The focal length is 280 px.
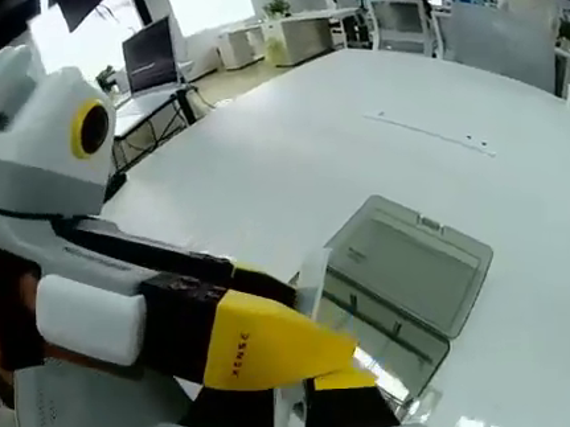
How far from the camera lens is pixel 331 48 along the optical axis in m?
3.913

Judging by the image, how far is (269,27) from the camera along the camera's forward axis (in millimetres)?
3371

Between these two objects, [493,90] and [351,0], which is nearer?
[493,90]

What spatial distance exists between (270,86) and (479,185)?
0.721 meters

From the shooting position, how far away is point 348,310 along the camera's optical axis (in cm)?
27.3

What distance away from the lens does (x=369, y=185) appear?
405mm

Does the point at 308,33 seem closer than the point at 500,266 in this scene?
No

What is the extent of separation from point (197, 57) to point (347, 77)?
14.136 feet

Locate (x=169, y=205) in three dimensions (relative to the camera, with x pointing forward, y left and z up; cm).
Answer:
(49.4, 21.6, 1.7)

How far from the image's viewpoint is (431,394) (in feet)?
0.523

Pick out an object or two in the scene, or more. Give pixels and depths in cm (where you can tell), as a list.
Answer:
- dual guide fixture (410,271): 26.4 cm
- thin clear divider (307,282)
- white table (468,99): 56.0 cm

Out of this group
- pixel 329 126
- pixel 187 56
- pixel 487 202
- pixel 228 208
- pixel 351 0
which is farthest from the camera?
pixel 187 56

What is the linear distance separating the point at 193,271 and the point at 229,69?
5.000 meters

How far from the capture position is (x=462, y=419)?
0.160 meters

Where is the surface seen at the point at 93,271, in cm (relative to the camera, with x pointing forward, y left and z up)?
(5.9, 5.0, -1.4)

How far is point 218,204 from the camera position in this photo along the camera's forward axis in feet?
1.499

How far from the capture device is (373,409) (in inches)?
2.31

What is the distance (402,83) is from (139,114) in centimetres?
75.3
